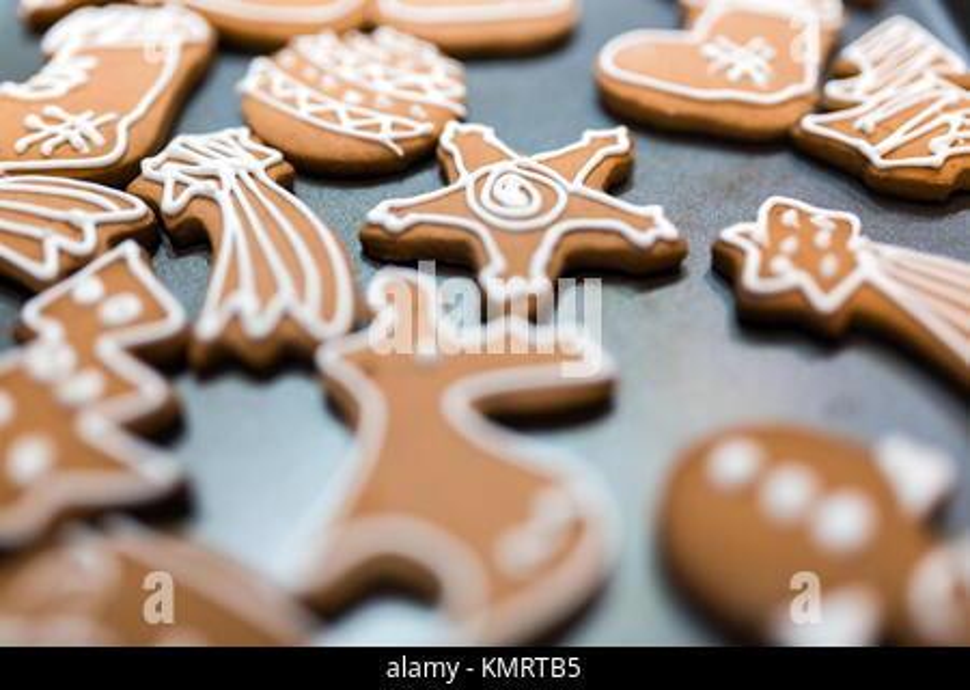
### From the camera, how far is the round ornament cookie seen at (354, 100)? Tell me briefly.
32.6 cm.

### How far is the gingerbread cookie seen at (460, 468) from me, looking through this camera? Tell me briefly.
Somewhere near 24.3 cm.

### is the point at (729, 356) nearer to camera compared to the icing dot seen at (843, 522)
No

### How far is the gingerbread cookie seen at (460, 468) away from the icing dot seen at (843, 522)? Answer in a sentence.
I'd say 6.3 cm.

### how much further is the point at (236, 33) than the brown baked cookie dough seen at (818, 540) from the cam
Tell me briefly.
Around 12.5 cm, I think.

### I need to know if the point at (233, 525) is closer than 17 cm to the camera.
No

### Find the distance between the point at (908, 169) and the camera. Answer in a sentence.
The point at (908, 169) sits about 30.8 cm away.

